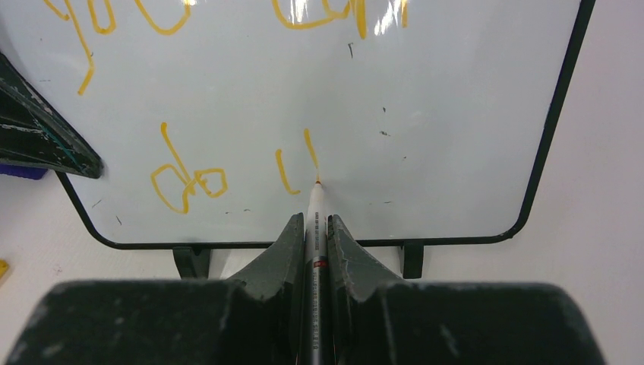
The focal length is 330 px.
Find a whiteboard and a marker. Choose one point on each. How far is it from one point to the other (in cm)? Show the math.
Whiteboard: at (193, 84), depth ≈ 18.7 cm
Marker: at (316, 340), depth ≈ 8.1 cm
Offset in the image plane ≈ 11.9 cm
Depth offset = 18.7 - 8.1 = 10.6 cm
Total distance = √(offset in the image plane² + depth offset²) = √(11.9² + 10.6²) = 15.9 cm
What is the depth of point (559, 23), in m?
0.162
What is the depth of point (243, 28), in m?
0.171
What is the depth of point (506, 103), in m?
0.183
